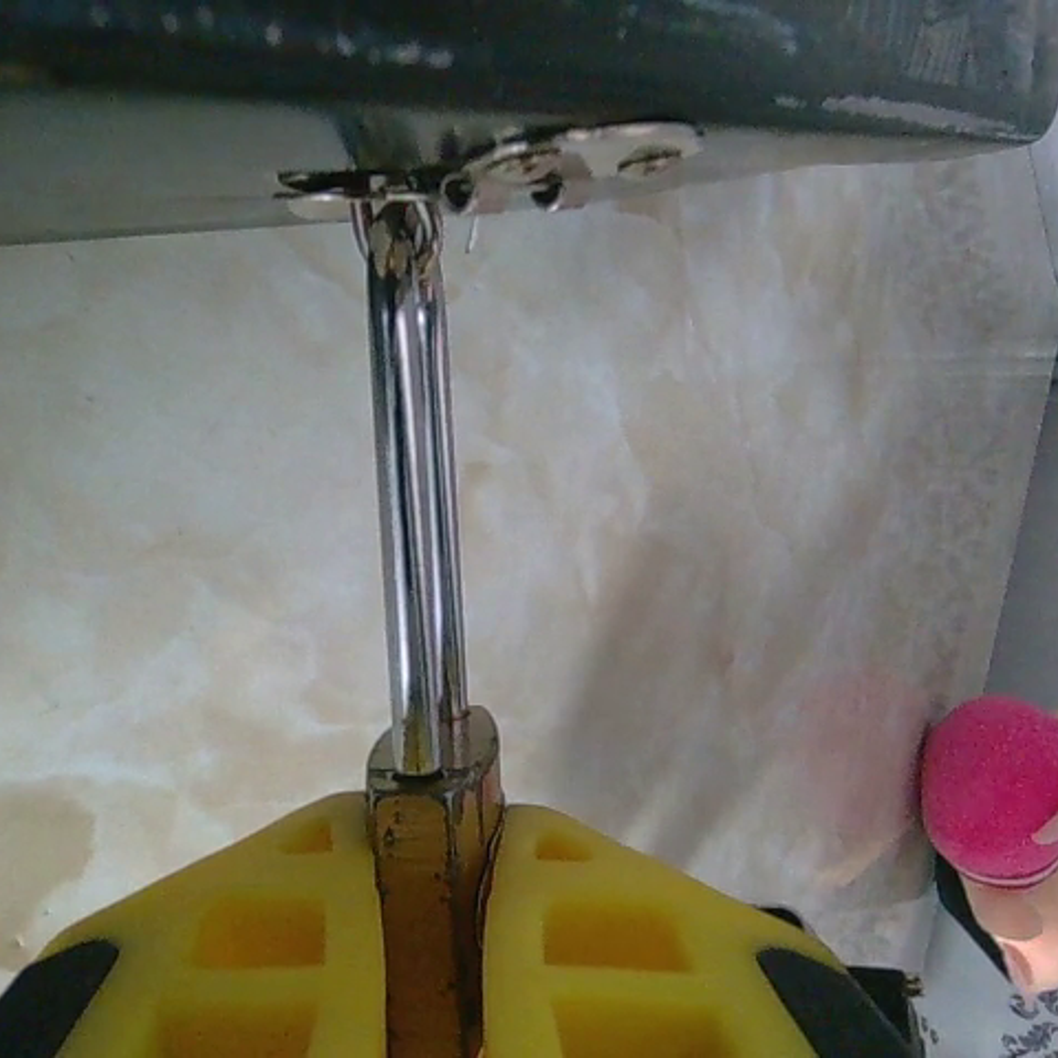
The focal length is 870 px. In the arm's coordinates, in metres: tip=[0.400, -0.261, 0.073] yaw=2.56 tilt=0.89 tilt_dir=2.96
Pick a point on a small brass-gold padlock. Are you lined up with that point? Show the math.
Small brass-gold padlock: at (437, 772)
Spot straight below the gripper: (158, 726)
Offset right in the picture ≈ -0.009 m, after correcting for the viewing angle (in raw pixels, the point is right of the landing spot)
Offset up in the picture ≈ 0.014 m, after correcting for the viewing angle (in raw pixels, the point is below the landing spot)
Picture right, in the arm's axes = (cos(yaw), sin(yaw)) = (cos(2.56), sin(2.56)) = (-0.836, 0.549)
Picture up, in the arm's axes = (-sin(yaw), cos(yaw)) = (-0.549, -0.836)
Move = offset right × picture right + offset up × picture up = -0.009 × (-0.836, 0.549) + 0.014 × (-0.549, -0.836) = (0.000, -0.017) m
New position = tip + move = (0.400, -0.261) + (0.000, -0.017) = (0.400, -0.278) m
Length of the move = √(0.000² + (-0.017)²) = 0.017 m
Lined up (within 0.02 m)? 0.017 < 0.02, so yes
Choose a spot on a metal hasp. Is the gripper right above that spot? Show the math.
Metal hasp: at (499, 175)
Spot straight below the gripper: (158, 726)
Offset right in the picture ≈ -0.011 m, after correcting for the viewing angle (in raw pixels, the point is right of the landing spot)
Offset up in the picture ≈ 0.064 m
Picture right, in the arm's axes = (cos(yaw), sin(yaw)) = (cos(2.56), sin(2.56)) = (-0.836, 0.549)
Picture up, in the arm's axes = (-sin(yaw), cos(yaw)) = (-0.549, -0.836)
Move = offset right × picture right + offset up × picture up = -0.011 × (-0.836, 0.549) + 0.064 × (-0.549, -0.836) = (-0.026, -0.060) m
New position = tip + move = (0.400, -0.261) + (-0.026, -0.060) = (0.374, -0.321) m
Length of the move = √((-0.026)² + (-0.060)²) = 0.065 m
Lined up (within 0.02 m)? 0.065 ≥ 0.02, so no
